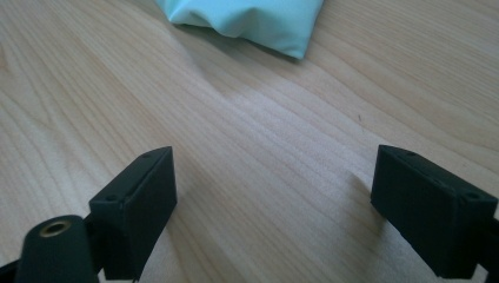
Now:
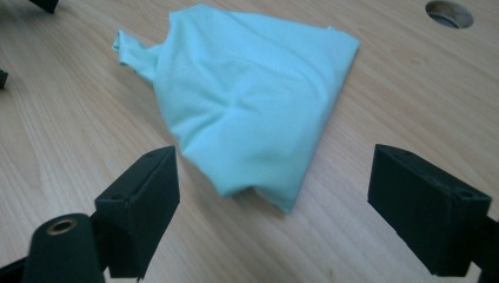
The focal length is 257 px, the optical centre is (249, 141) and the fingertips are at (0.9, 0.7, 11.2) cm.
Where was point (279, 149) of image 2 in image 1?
out of view
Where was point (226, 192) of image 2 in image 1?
[223, 23]
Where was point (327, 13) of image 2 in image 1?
out of view
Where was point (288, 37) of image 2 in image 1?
out of view
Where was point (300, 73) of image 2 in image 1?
out of view
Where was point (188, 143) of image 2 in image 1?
[176, 3]
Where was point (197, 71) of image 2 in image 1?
out of view
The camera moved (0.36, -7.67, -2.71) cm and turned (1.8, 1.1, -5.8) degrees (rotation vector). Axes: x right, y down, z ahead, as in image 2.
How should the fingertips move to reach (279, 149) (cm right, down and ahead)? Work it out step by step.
Same point in image 1: out of view, so can't triangulate
Depth ≈ 15.2 cm
Right of the camera = (x - centre x) · depth / focal length = (279 - 249) · 15.2 / 257 = 1.8 cm
Down from the camera = (y - centre y) · depth / focal length = (149 - 141) · 15.2 / 257 = 0.5 cm
From the fingertips = (right, down, depth) - fingertips = (1.8, 0.5, 15.2) - (0.9, 0.7, 11.2) = (0.9, -0.2, 4.0) cm
Between the fingers? no
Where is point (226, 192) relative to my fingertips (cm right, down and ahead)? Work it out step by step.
Same point in image 1: (223, 23)
Lens distortion: small
Without the rotation = (223, 23) rotated by (-1.8, -1.1, 5.8) degrees = (230, 30)
Shift in y = 30 - 192 = -162 px
Pixels from centre = 30 - 141 = -111 px
Depth = (focal length · move down - pixels from centre · move ahead) / shift = (257 · (-7.67) - (-111) · (-2.71)) / (-162) = (-1971.19 - 300.81) / (-162) = -2272 / (-162) = 14.0 cm
Right of the camera = (x - centre x) · depth / focal length = (226 - 249) · 14.0 / 257 = -1.3 cm
Down from the camera = (y - centre y) · depth / focal length = (192 - 141) · 14.0 / 257 = 2.8 cm
From the fingertips = (right, down, depth) - fingertips = (-1.3, 2.8, 14.0) - (0.9, 0.7, 11.2) = (-2.2, 2.1, 2.8) cm
Between the fingers? no
